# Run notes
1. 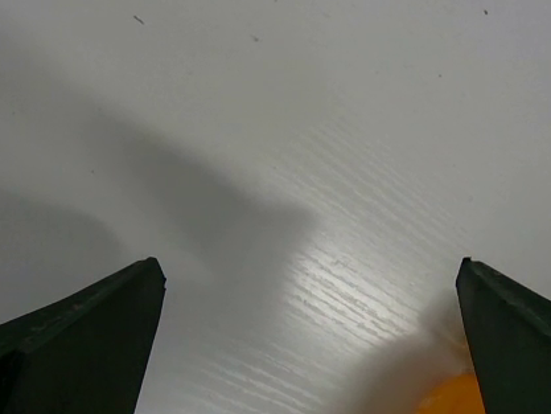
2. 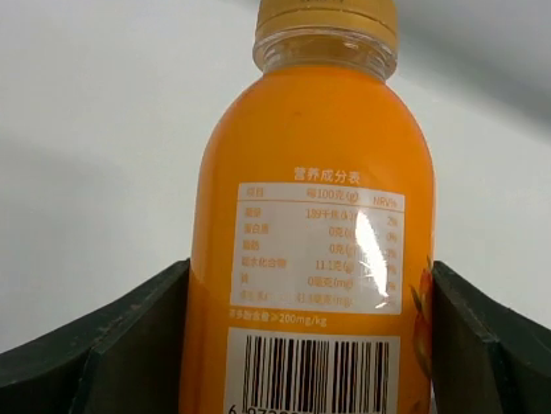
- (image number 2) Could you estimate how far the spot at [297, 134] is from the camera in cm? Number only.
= 11.4
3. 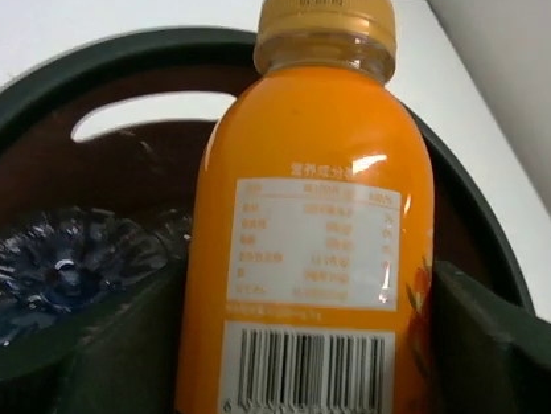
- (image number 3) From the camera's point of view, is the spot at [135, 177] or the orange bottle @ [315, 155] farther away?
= spot at [135, 177]
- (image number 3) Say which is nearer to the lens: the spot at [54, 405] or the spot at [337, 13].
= spot at [54, 405]
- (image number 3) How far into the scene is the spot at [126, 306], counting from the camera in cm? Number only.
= 11.1
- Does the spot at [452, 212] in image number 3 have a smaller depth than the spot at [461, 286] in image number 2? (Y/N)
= N.
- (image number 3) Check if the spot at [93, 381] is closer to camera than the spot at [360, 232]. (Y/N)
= Y.
